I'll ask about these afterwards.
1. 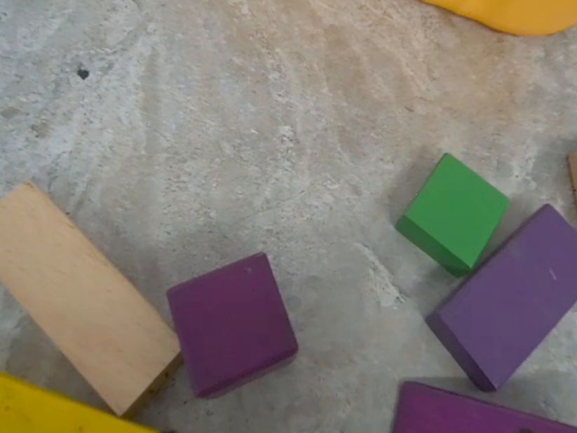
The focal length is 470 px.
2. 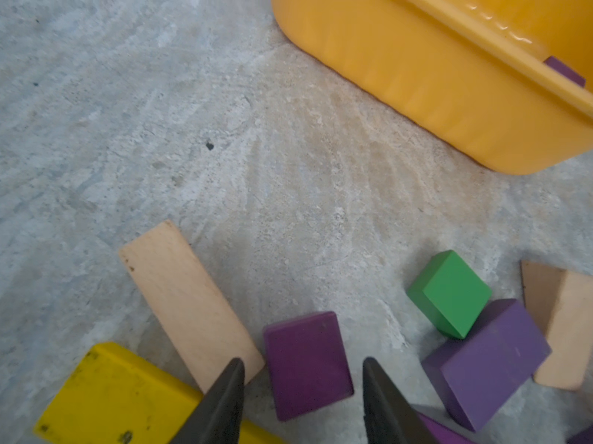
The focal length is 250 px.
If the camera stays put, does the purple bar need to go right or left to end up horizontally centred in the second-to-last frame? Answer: Left.
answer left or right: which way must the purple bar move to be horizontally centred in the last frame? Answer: Left.
